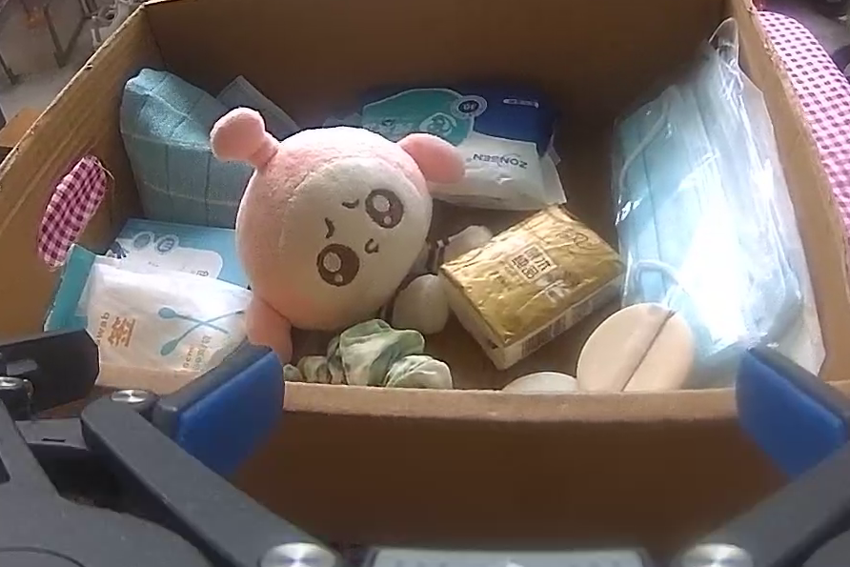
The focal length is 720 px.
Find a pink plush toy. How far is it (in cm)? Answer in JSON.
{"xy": [332, 232], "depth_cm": 31.1}
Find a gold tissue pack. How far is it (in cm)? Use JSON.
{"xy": [531, 276], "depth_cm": 33.2}
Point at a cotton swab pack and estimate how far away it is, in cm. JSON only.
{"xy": [164, 320], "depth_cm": 32.4}
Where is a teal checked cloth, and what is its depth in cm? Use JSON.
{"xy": [170, 157], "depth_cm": 39.0}
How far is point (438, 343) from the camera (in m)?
0.341
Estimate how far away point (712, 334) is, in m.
0.279
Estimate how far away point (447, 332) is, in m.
0.345
